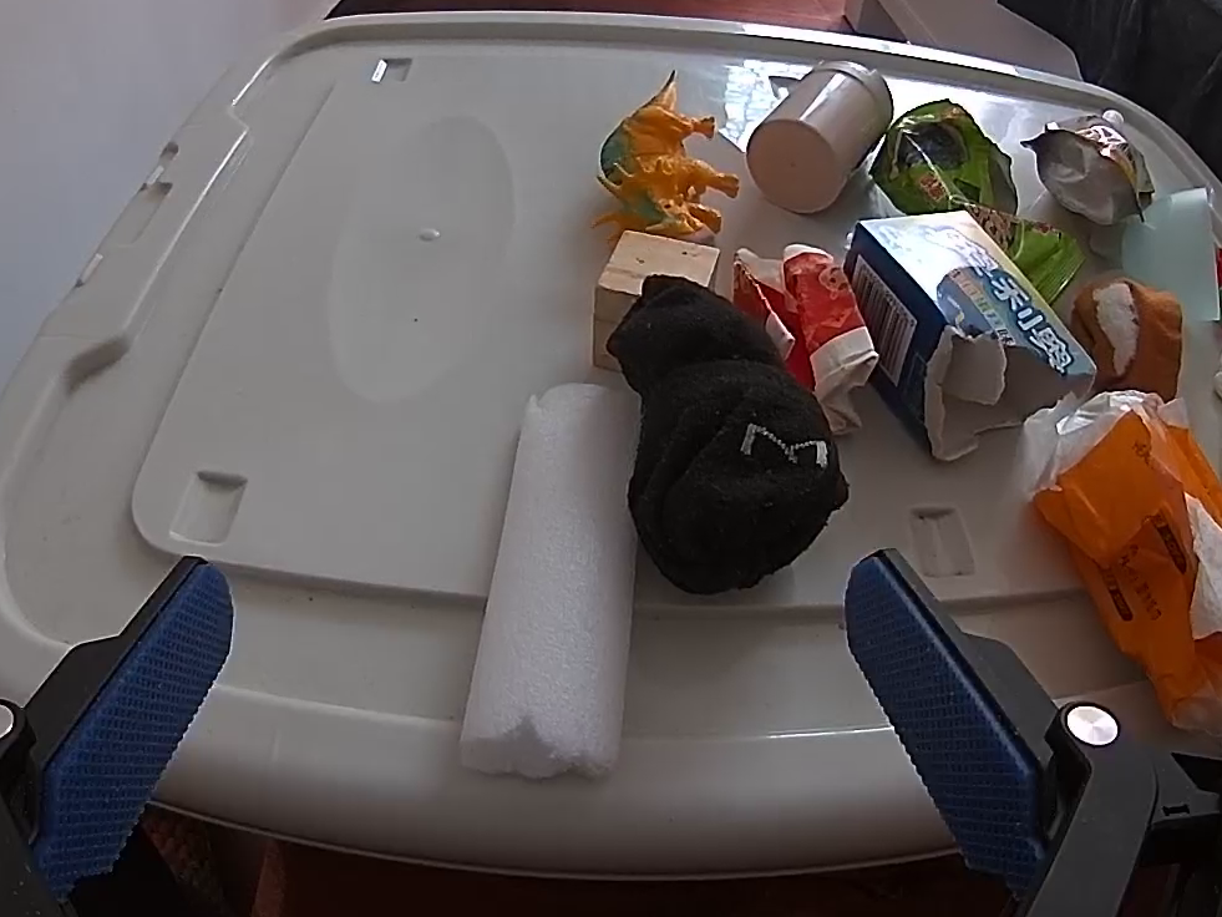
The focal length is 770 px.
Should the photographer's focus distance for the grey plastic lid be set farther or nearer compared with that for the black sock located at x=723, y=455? farther
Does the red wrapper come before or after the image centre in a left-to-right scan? after
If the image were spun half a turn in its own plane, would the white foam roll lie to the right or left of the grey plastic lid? left
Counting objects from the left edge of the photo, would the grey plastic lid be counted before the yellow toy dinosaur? yes
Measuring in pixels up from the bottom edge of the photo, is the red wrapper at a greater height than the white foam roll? yes
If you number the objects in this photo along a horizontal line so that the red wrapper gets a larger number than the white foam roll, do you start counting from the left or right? left
